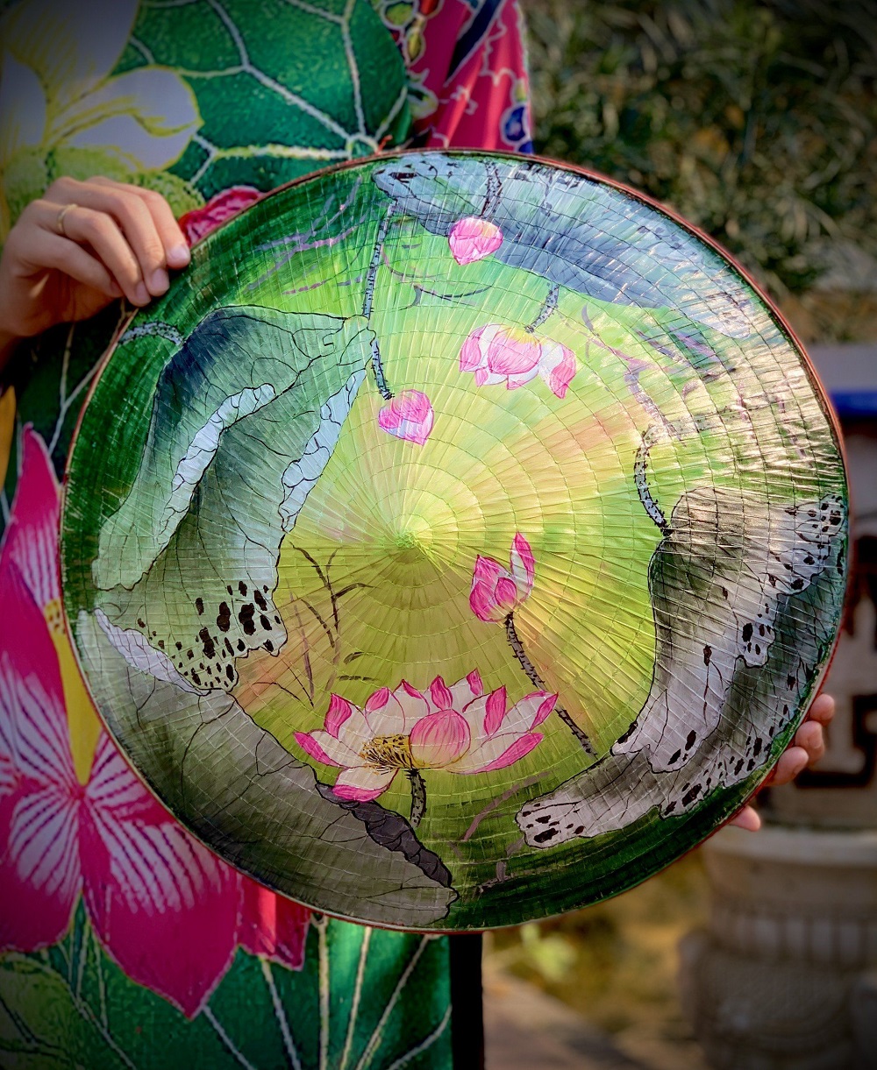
(1) What's the depth of the painted conical hat at <453, 537> in this frame?
1) 83cm
2) 154cm
3) 24cm
4) 45cm
Solution: 1) 83cm
(2) Can you tell how far the point at <108, 429> is from the camera?
1) 90cm
2) 44cm
3) 128cm
4) 63cm
Solution: 1) 90cm
(3) Report the depth value at the point at <510, 838>.
1) 33cm
2) 53cm
3) 84cm
4) 135cm
Solution: 3) 84cm
(4) Which one's further back, the point at <447, 116> or the point at <274, 584>?
1) the point at <447, 116>
2) the point at <274, 584>
Solution: 1) the point at <447, 116>
(5) Estimate how far the point at <447, 116> lies from the painted conical hat at <453, 537> in the physical scene.
1) 59cm
2) 37cm
3) 95cm
Solution: 2) 37cm
